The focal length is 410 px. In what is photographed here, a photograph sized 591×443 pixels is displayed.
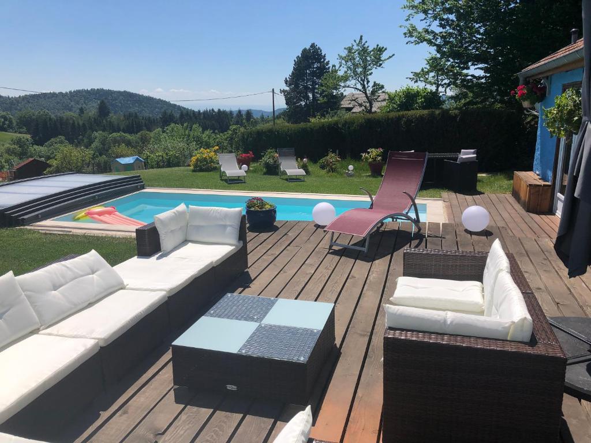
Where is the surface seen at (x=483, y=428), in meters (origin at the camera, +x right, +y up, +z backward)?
(0.93, -1.03, -2.06)

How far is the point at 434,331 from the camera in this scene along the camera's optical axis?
2.13 meters

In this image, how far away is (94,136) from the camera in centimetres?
7312

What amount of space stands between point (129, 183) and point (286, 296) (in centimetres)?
1014

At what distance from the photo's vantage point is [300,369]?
2506mm

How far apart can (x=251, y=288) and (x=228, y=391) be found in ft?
5.81

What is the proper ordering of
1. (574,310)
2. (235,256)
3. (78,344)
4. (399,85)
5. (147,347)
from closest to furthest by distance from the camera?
(78,344) → (147,347) → (574,310) → (235,256) → (399,85)

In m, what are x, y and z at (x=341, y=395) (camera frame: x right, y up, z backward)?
(0.30, -1.12, -2.68)

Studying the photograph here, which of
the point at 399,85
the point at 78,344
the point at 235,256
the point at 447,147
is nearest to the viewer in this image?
the point at 78,344

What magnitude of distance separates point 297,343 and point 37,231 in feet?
22.4

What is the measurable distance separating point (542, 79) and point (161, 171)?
45.4ft

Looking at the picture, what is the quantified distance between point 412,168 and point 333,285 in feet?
10.6

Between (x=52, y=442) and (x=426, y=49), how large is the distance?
62.3ft

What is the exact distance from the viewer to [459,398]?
80.8 inches

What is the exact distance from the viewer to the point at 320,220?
6.68 metres

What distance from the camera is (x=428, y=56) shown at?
17.9 m

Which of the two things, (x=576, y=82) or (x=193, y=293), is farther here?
(x=576, y=82)

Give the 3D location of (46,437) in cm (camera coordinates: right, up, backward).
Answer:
(-134, -116, -223)

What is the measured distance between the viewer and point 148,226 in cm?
446

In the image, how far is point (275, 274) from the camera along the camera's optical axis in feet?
15.7

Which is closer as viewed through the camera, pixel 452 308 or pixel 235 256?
pixel 452 308

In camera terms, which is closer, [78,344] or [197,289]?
[78,344]

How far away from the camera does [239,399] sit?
2637 mm
